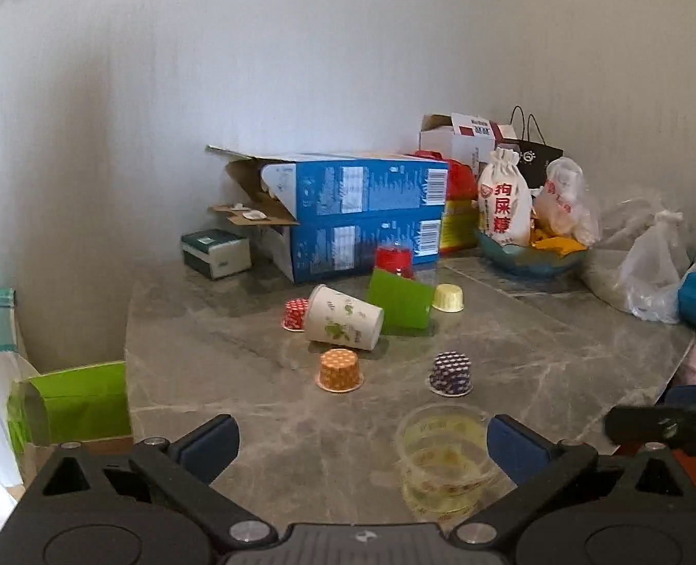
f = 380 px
Q1. Depth of the spot at (683, 329) from the viewer? [centimeters]
A1. 51

Q2. Which of the spot at (274, 66) and the spot at (630, 304) is at the greater distance from the camera?
A2. spot at (274, 66)

Q3. Has the spot at (188, 235) got more than 200 cm of space between it and the camera?
A3. Nope

